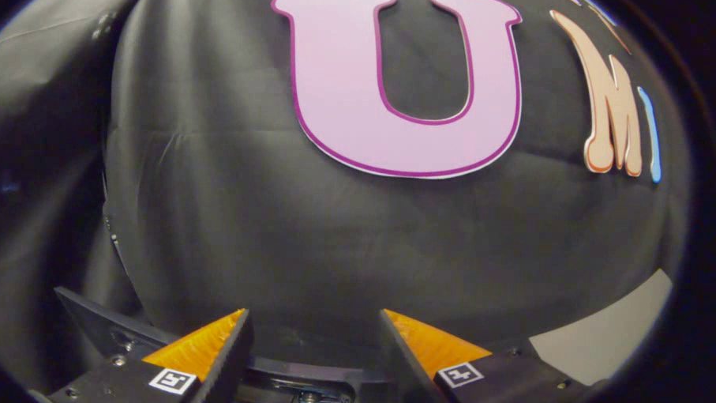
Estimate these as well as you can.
What depth does the camera see the point at x=346, y=225 at? In cm, please.
roughly 25.0 centimetres
Range to the point at x=264, y=326? In cm, please.
roughly 26.4 centimetres
Depth estimate for the point at x=488, y=64, please. In cm, please.
roughly 20.4 centimetres
How far into the scene is the black cloth wall near x=249, y=216, counting from the camera? In cm, please.
roughly 24.7 centimetres
I'd like to know the distance between the black cloth wall near x=249, y=216 and the point at x=346, y=225. In cm, please.
roughly 10.0 centimetres
